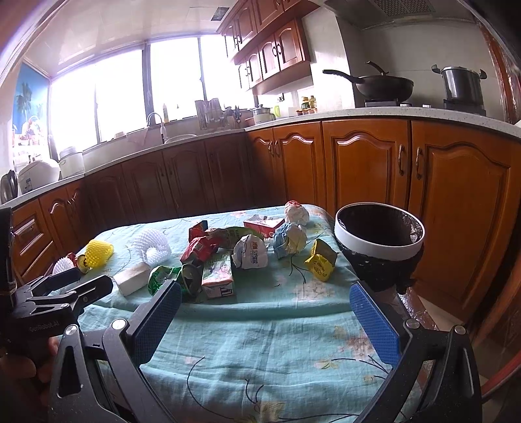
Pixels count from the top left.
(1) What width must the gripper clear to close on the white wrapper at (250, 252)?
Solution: 5.2 centimetres
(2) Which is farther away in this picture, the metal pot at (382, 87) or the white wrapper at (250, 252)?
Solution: the metal pot
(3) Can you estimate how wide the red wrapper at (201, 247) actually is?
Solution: 5.9 centimetres
